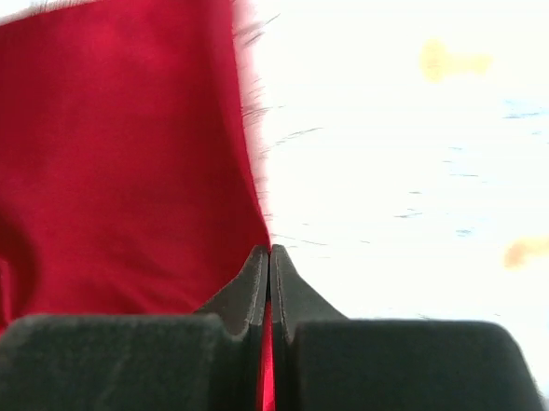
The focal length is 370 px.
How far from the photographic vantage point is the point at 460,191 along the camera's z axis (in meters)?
0.290

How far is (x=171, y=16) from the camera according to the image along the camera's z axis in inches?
7.49

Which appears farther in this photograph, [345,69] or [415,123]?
[415,123]

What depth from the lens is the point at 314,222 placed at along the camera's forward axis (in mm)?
256

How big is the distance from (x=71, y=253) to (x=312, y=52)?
0.184m

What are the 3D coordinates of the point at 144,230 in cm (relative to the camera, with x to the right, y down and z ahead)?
(-7.3, 1.4, 20.6)

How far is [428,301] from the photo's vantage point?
1.003 feet

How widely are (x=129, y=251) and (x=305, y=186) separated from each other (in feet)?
0.386

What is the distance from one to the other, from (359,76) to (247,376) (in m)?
0.227

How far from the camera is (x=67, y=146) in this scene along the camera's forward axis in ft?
0.614

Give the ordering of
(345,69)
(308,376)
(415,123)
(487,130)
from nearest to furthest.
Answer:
(308,376) → (345,69) → (415,123) → (487,130)

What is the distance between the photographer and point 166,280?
213 mm

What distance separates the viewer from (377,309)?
0.291 metres

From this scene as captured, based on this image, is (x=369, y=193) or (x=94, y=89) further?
(x=369, y=193)

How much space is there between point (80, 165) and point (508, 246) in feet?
1.112

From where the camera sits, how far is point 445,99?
267mm

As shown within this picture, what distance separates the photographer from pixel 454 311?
31.8 cm

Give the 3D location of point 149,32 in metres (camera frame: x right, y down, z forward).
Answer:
(-0.065, -0.090, 0.188)

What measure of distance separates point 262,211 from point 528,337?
1.021ft

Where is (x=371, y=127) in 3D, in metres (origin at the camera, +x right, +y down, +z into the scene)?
(0.067, -0.054, 0.253)

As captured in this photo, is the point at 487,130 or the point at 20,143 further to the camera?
the point at 487,130

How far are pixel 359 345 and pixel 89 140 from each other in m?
0.194

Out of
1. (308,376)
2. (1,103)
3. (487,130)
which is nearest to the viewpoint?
(308,376)
